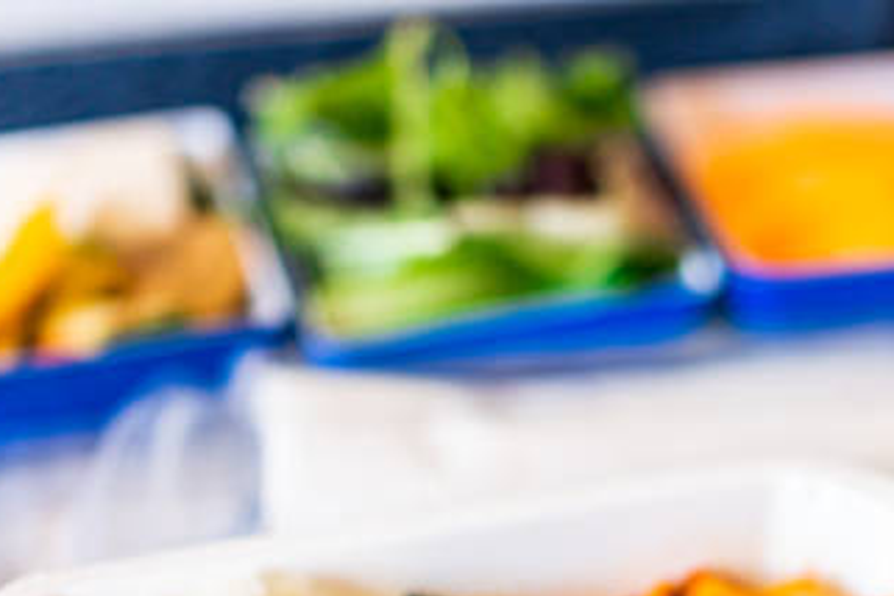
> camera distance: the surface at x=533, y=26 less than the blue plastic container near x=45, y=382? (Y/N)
N
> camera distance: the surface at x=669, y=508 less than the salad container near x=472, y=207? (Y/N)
Y
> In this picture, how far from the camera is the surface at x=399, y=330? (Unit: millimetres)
~380 mm
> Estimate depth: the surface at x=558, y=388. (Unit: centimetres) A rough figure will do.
~39 cm
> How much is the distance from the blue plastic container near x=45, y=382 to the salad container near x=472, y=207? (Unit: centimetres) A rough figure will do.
~9 cm
